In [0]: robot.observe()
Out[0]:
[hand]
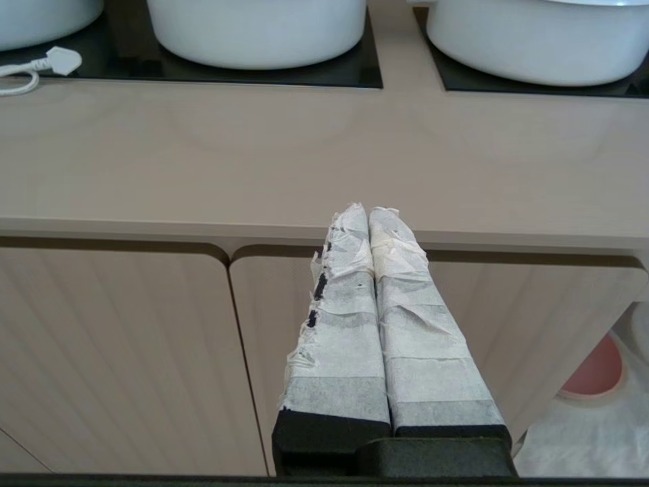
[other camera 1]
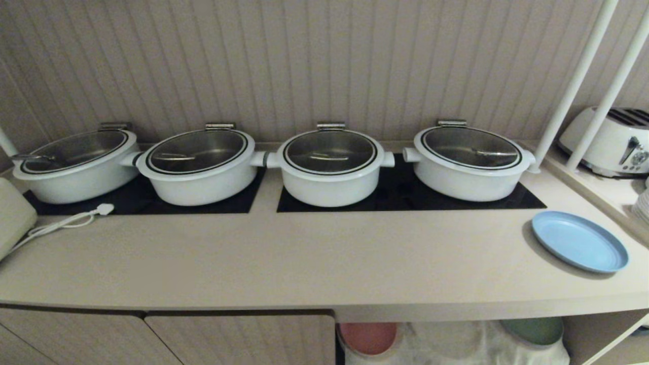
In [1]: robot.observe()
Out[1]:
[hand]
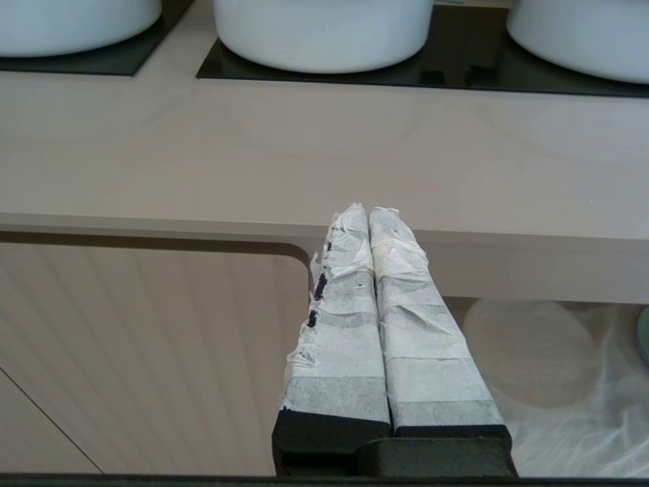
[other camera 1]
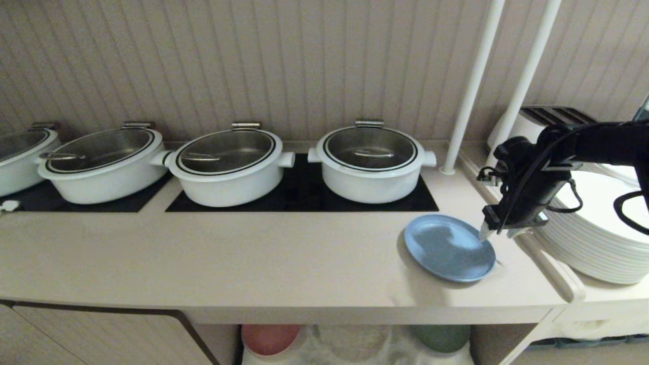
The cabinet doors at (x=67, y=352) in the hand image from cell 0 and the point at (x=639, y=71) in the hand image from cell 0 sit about 850 mm from each other.
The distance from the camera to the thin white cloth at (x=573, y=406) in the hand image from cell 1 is 711 mm.
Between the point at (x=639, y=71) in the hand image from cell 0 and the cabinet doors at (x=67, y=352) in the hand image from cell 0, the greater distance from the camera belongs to the point at (x=639, y=71) in the hand image from cell 0.
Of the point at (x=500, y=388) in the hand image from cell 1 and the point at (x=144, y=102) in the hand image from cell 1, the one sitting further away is the point at (x=500, y=388) in the hand image from cell 1.
